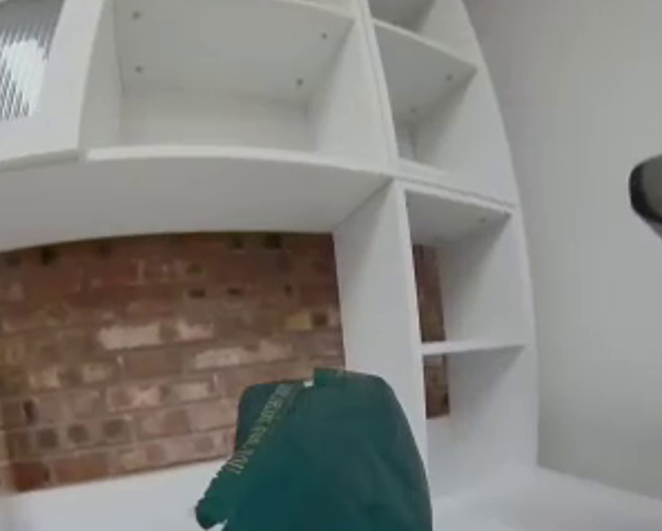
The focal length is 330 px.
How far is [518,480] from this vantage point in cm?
47.1

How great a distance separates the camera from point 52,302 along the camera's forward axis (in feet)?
1.775

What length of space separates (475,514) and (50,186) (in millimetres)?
753

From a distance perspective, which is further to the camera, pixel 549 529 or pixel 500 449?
pixel 500 449

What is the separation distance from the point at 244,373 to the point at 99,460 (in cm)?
34.3

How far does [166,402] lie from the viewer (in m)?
0.576

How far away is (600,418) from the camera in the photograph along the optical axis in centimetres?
65.5

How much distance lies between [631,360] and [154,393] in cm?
105.9

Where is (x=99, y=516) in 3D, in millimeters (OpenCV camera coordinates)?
(-410, 396, 395)

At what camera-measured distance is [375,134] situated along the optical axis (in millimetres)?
541

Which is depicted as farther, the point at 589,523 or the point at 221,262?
the point at 221,262

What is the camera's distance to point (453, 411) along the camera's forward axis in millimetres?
716

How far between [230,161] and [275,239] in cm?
32.9

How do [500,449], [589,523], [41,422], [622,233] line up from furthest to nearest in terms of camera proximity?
[622,233], [500,449], [41,422], [589,523]

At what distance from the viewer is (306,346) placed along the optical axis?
72.2cm

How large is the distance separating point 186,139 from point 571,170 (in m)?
0.910

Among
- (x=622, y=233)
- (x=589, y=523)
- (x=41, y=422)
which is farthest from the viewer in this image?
(x=622, y=233)

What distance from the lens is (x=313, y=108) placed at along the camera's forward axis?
761 millimetres

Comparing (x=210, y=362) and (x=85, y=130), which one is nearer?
(x=85, y=130)

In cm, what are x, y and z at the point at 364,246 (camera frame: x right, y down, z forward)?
(5.8, -3.4, 60.1)

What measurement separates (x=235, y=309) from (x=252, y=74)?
0.484 m

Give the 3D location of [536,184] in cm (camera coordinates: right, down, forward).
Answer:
(56.8, -25.8, 91.2)

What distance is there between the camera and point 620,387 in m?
0.631
